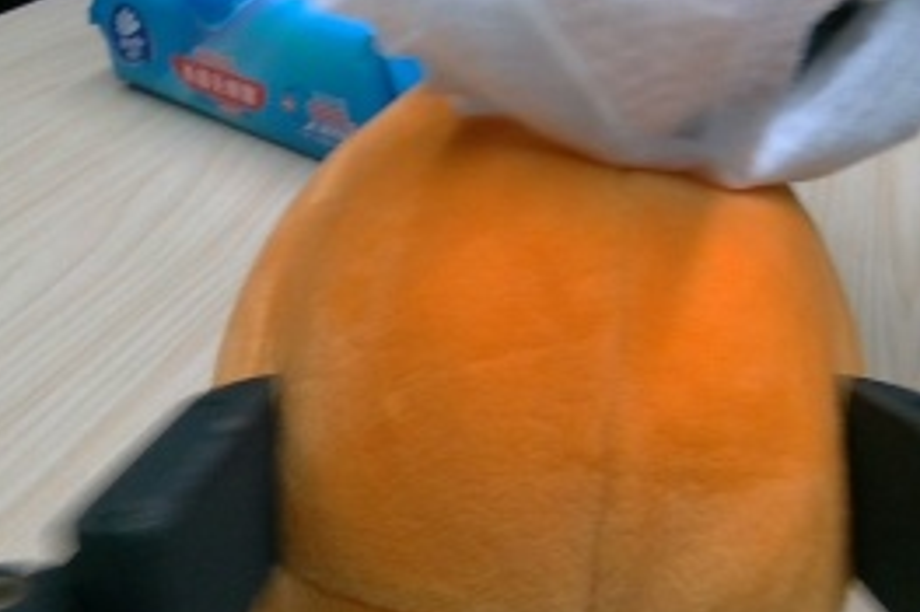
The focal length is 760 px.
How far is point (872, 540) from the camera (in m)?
0.086
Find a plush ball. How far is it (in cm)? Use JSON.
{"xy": [547, 330], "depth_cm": 7.6}
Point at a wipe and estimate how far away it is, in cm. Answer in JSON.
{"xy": [634, 47], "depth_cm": 7.3}
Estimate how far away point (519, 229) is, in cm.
7.9
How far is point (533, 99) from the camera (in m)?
0.078
